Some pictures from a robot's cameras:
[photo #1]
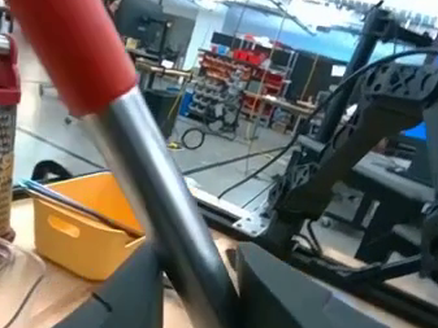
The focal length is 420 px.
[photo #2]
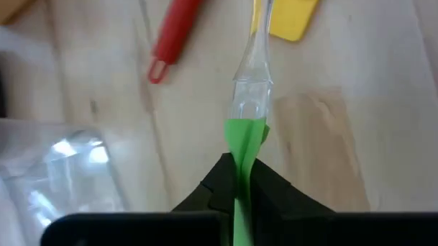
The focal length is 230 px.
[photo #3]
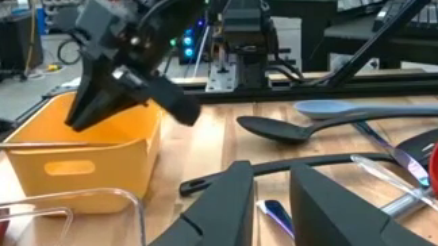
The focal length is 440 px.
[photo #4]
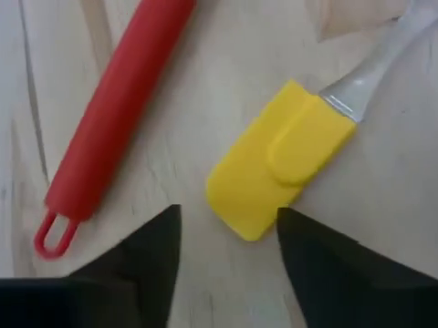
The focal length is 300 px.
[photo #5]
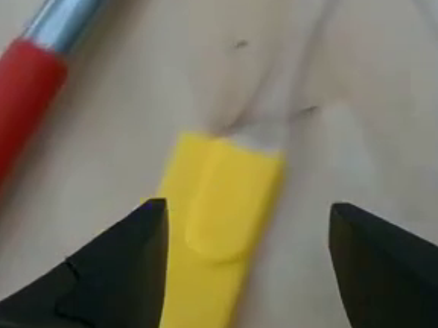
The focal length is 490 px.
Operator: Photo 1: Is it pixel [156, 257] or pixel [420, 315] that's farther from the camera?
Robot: pixel [420, 315]
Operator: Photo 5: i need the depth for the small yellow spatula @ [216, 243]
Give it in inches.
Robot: 5.5in
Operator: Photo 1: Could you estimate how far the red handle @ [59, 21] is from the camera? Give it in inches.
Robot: 2.9in
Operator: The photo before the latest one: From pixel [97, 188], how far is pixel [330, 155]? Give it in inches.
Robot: 3.7in
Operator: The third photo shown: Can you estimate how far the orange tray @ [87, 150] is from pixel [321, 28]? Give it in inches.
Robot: 30.8in
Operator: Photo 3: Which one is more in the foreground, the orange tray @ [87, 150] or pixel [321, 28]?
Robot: the orange tray @ [87, 150]
